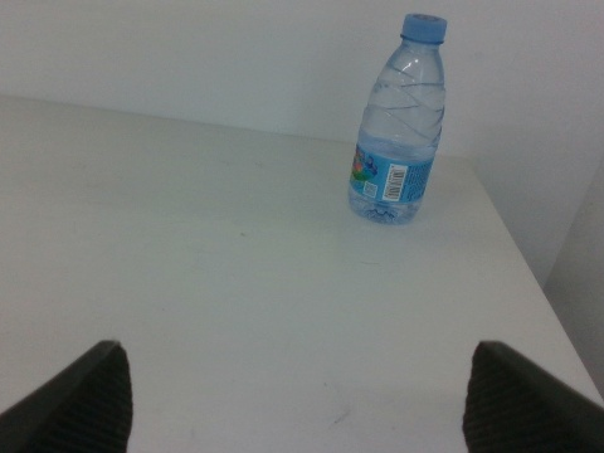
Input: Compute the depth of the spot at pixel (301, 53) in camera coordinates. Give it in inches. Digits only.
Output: 23.2
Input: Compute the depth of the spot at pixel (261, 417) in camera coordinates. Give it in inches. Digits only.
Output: 11.7
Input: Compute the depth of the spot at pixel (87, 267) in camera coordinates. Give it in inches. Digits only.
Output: 15.0
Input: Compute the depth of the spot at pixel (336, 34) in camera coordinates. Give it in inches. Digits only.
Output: 22.9
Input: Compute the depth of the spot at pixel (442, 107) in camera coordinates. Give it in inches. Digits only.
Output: 18.0
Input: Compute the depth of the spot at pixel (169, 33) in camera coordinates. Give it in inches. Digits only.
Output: 22.7
